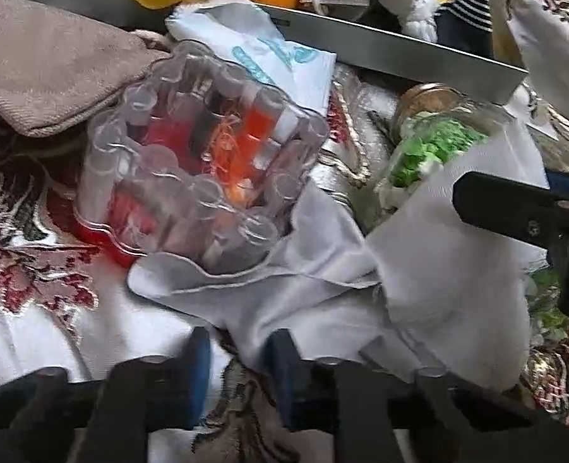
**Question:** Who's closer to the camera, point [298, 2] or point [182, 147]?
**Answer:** point [182, 147]

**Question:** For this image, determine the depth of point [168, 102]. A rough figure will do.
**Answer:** 17cm

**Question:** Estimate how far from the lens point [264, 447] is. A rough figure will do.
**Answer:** 15cm

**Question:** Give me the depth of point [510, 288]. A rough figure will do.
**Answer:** 16cm

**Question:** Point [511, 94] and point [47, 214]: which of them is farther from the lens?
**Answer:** point [511, 94]

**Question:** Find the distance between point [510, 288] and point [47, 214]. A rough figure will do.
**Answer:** 19cm

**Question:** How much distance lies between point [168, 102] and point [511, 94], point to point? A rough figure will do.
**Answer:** 26cm

